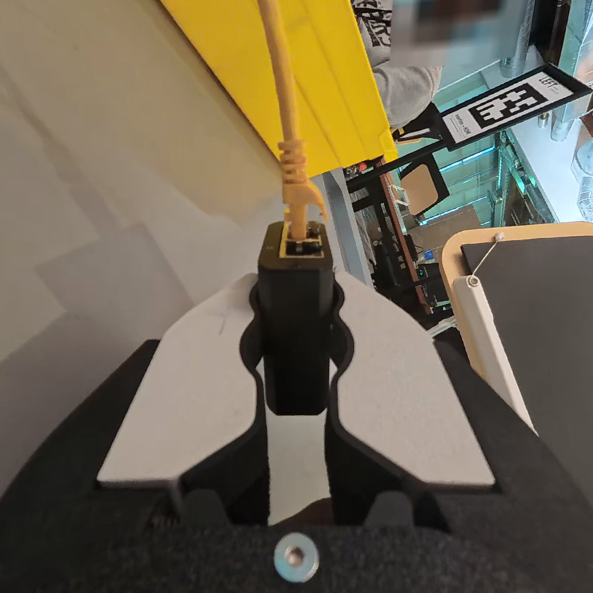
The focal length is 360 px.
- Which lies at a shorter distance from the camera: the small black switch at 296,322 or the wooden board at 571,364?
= small black switch
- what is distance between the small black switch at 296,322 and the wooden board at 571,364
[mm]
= 373
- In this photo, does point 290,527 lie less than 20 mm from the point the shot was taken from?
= Nope.
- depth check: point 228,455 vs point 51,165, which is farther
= point 51,165
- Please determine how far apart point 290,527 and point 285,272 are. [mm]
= 60
